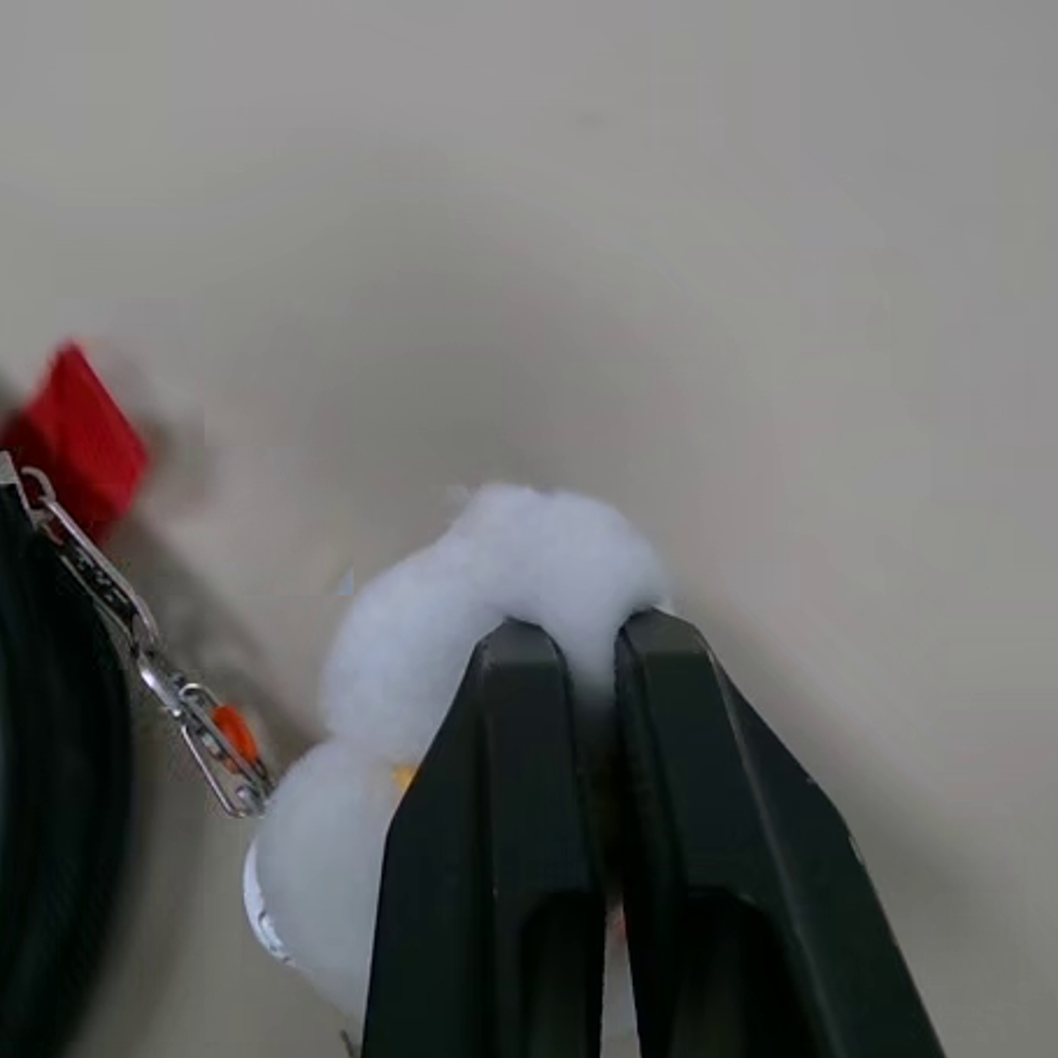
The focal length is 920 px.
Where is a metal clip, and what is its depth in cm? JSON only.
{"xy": [240, 780], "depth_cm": 11.5}
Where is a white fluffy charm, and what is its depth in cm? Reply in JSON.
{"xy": [552, 559], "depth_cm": 9.3}
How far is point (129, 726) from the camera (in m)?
0.118
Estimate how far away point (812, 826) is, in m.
0.066
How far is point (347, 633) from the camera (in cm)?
10.2
